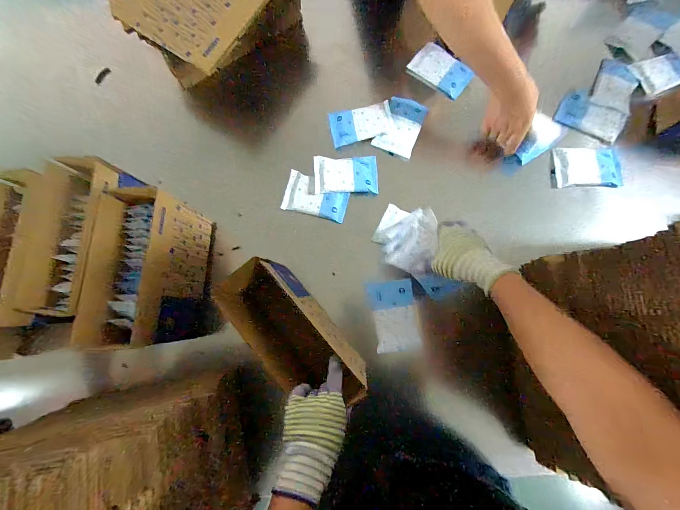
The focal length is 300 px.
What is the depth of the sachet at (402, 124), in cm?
67.9
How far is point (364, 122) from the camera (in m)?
0.66
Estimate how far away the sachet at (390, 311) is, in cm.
59.6
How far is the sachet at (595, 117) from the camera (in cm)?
68.8
